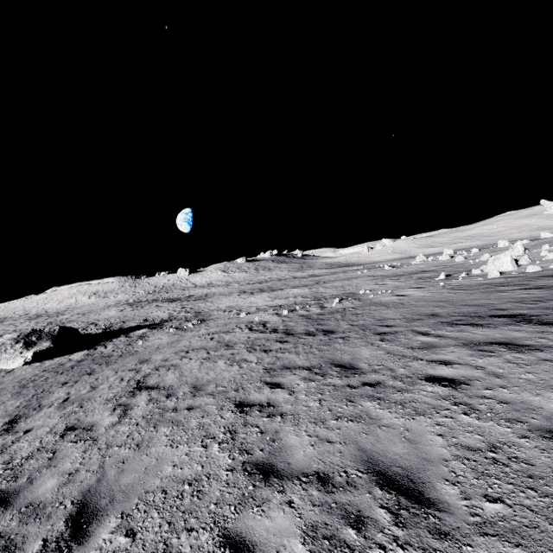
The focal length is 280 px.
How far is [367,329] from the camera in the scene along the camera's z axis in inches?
421

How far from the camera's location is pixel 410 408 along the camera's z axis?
4.91 metres

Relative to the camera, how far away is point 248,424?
528 centimetres

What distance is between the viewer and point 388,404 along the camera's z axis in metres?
5.15

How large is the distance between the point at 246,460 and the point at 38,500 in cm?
316

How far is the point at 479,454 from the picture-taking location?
3594 mm

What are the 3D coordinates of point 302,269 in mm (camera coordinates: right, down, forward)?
(7202, -2007, 75562)

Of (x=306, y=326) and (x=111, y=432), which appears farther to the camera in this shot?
(x=306, y=326)

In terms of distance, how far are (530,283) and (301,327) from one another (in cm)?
1201

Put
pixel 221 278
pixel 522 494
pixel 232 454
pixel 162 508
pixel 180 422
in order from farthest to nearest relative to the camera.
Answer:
pixel 221 278 > pixel 180 422 > pixel 232 454 > pixel 162 508 > pixel 522 494

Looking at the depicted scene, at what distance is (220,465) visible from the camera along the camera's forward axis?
425 cm

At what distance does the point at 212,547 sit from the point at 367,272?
3991 cm

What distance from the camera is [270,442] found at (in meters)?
4.60

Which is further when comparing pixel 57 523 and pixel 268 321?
pixel 268 321

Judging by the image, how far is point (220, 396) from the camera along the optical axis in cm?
682

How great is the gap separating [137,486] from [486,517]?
14.5 feet

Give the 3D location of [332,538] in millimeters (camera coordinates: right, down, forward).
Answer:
(570, 2680, 2826)

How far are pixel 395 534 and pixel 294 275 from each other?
193 ft

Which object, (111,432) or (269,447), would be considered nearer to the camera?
(269,447)

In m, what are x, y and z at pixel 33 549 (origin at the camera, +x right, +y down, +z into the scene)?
(-2.91, 3.26, 3.31)

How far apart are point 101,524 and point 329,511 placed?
2.89m

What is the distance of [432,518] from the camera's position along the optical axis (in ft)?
9.37

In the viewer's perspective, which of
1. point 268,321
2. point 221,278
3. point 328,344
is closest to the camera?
point 328,344
